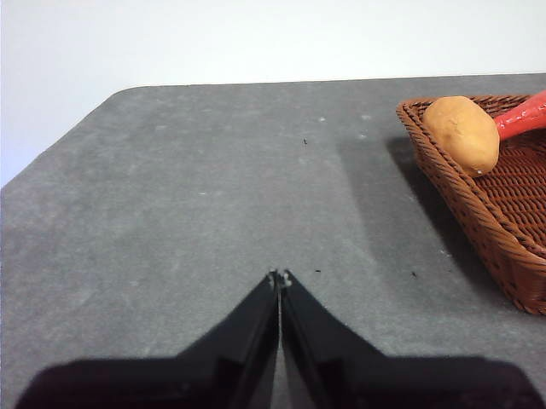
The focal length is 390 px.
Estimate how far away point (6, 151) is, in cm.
76.6
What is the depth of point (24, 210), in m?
0.385
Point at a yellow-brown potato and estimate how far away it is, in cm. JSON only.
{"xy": [459, 125], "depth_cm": 35.9}
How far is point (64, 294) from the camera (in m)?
0.289
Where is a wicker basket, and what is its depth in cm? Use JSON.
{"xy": [507, 233], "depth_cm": 23.3}
